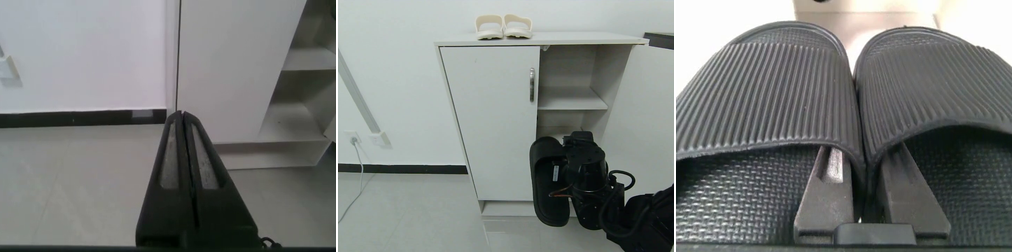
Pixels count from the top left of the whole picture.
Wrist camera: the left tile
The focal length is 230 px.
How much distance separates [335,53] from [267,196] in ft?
1.692

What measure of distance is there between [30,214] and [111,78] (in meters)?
0.542

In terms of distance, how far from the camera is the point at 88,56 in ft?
2.703

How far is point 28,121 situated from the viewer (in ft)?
3.113

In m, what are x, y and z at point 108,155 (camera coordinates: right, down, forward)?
(-0.236, 0.115, 0.874)

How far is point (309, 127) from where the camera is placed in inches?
31.95

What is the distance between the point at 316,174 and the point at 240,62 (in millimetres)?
587

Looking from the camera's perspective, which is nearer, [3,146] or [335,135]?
[335,135]

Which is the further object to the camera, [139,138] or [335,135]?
[139,138]

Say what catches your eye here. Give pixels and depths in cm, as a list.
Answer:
- cabinet [241, 63]: 57.1 cm

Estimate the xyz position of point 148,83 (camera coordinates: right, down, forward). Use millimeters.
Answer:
(-81, -168, 906)

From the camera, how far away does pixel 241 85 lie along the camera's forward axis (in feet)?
2.006

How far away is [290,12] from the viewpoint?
1.665 feet

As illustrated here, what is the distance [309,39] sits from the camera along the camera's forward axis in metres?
0.825

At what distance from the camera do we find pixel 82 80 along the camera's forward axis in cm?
87.7

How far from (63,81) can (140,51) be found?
321 millimetres

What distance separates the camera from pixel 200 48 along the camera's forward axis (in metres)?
0.539
